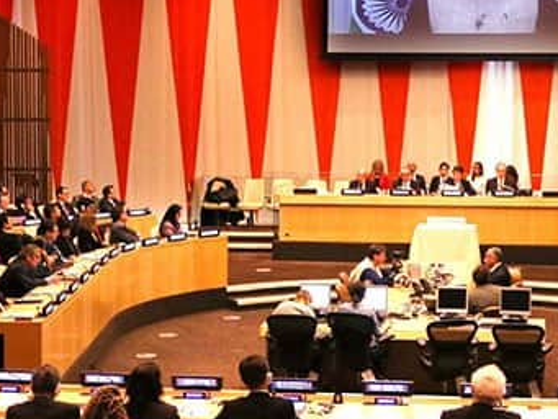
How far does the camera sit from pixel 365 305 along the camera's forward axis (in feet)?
43.0

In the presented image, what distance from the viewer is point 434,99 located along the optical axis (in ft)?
79.0

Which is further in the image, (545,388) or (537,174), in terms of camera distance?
(537,174)

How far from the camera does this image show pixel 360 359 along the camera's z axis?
1275 cm

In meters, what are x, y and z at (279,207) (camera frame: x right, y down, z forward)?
(0.01, -0.03, 21.27)

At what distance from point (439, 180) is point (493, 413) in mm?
13818

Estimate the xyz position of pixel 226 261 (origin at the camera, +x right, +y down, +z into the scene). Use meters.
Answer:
(-0.59, 0.59, 18.36)

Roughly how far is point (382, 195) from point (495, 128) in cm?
387

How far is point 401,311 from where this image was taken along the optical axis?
13691mm

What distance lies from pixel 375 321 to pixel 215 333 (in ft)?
12.1

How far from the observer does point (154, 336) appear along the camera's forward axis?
1607cm

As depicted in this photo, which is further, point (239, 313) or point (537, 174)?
point (537, 174)

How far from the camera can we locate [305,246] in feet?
68.1

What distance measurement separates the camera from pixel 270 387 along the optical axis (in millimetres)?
9204

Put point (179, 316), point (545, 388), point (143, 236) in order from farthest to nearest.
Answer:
point (143, 236), point (179, 316), point (545, 388)

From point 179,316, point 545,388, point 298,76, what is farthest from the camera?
point 298,76

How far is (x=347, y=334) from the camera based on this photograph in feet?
41.4

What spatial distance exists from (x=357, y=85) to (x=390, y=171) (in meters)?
1.40

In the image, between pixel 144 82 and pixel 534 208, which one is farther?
pixel 144 82

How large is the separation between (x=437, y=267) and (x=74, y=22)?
1153 centimetres

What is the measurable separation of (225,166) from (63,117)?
270 cm

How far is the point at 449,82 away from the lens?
2400cm

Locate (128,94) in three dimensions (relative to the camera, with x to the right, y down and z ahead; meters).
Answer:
(-2.34, -1.80, 25.09)
